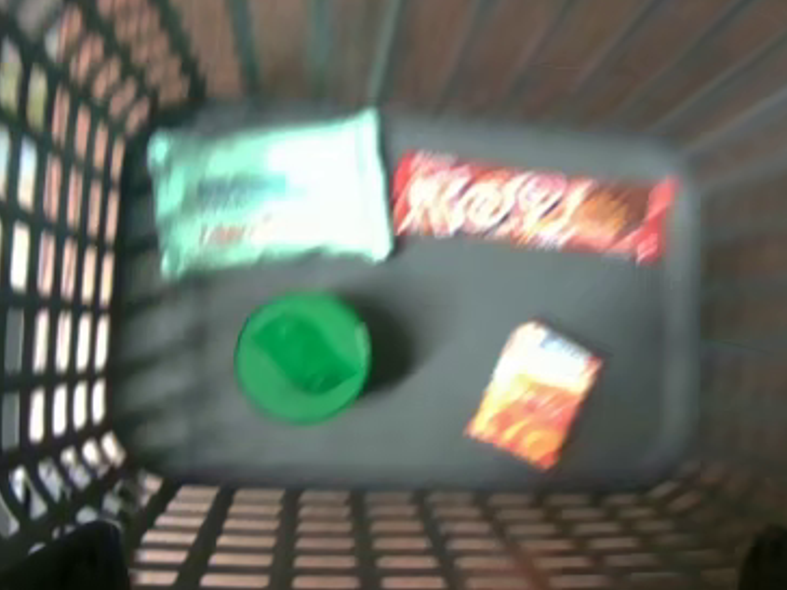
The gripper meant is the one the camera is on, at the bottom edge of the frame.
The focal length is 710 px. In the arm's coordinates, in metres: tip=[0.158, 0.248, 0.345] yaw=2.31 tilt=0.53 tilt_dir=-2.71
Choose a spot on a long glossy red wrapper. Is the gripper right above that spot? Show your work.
Long glossy red wrapper: at (532, 206)
Where the gripper would land: (337, 406)
Error right in the image ~ 0.121 m
Error up in the image ~ 0.116 m
Image right, in the arm's axes = (cos(yaw), sin(yaw)) = (cos(2.31), sin(2.31)) = (-0.674, 0.739)
Image up, in the arm's axes = (-sin(yaw), cos(yaw)) = (-0.739, -0.674)
Move = error right * image right + error up * image up = 0.121 * (-0.674, 0.739) + 0.116 * (-0.739, -0.674) = (-0.167, 0.011) m
New position = tip + move = (0.158, 0.248) + (-0.167, 0.011) = (-0.009, 0.259) m
Length of the move = sqrt((-0.167)**2 + 0.011**2) = 0.167 m
Lined up (within 0.02 m)? 0.167 >= 0.02, so no
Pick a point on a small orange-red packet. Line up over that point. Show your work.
Small orange-red packet: at (537, 392)
Where the gripper would land: (337, 406)
Error right in the image ~ 0.119 m
Error up in the image ~ 0.003 m
Image right, in the arm's axes = (cos(yaw), sin(yaw)) = (cos(2.31), sin(2.31)) = (-0.674, 0.739)
Image up, in the arm's axes = (-sin(yaw), cos(yaw)) = (-0.739, -0.674)
Move = error right * image right + error up * image up = 0.119 * (-0.674, 0.739) + 0.003 * (-0.739, -0.674) = (-0.082, 0.086) m
New position = tip + move = (0.158, 0.248) + (-0.082, 0.086) = (0.076, 0.334) m
Length of the move = sqrt((-0.082)**2 + 0.086**2) = 0.119 m
Already lined up (within 0.02 m)? 0.119 >= 0.02, so no
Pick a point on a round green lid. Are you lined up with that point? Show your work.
Round green lid: at (303, 357)
Where the gripper would land: (337, 406)
Error right in the image ~ -0.016 m
Error up in the image ~ 0.023 m
Image right, in the arm's axes = (cos(yaw), sin(yaw)) = (cos(2.31), sin(2.31)) = (-0.674, 0.739)
Image up, in the arm's axes = (-sin(yaw), cos(yaw)) = (-0.739, -0.674)
Move = error right * image right + error up * image up = -0.016 * (-0.674, 0.739) + 0.023 * (-0.739, -0.674) = (-0.006, -0.027) m
New position = tip + move = (0.158, 0.248) + (-0.006, -0.027) = (0.152, 0.221) m
Length of the move = sqrt((-0.006)**2 + (-0.027)**2) = 0.028 m
Lined up (within 0.02 m)? 0.028 >= 0.02, so no
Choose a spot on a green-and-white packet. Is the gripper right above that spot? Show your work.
Green-and-white packet: at (264, 189)
Where the gripper would land: (337, 406)
Error right in the image ~ -0.039 m
Error up in the image ~ 0.117 m
Image right, in the arm's axes = (cos(yaw), sin(yaw)) = (cos(2.31), sin(2.31)) = (-0.674, 0.739)
Image up, in the arm's axes = (-sin(yaw), cos(yaw)) = (-0.739, -0.674)
Move = error right * image right + error up * image up = -0.039 * (-0.674, 0.739) + 0.117 * (-0.739, -0.674) = (-0.060, -0.108) m
New position = tip + move = (0.158, 0.248) + (-0.060, -0.108) = (0.098, 0.140) m
Length of the move = sqrt((-0.060)**2 + (-0.108)**2) = 0.124 m
Lined up (within 0.02 m)? 0.124 >= 0.02, so no
